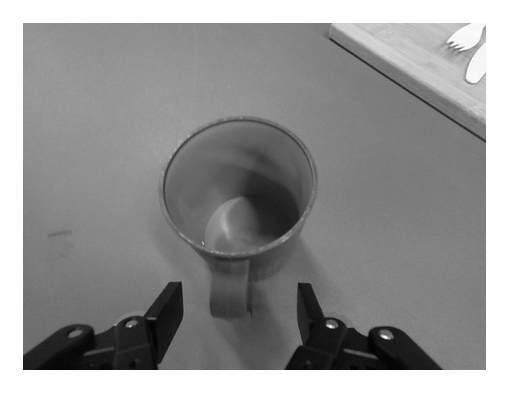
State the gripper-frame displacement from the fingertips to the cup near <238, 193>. My fingers reach the cup near <238, 193> once I move 0.6 cm left, 6.0 cm up and 8.1 cm forward.
